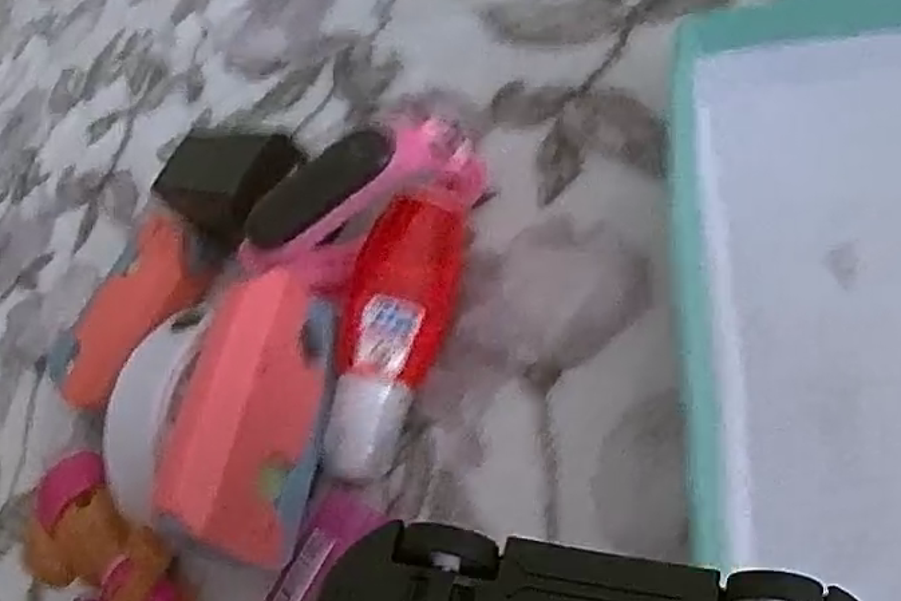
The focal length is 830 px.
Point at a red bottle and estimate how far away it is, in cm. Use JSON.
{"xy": [399, 295], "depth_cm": 19.9}
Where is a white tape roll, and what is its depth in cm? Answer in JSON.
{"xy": [154, 372], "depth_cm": 18.3}
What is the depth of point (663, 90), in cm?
22.4
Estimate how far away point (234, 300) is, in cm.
18.6
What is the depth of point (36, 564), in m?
0.187
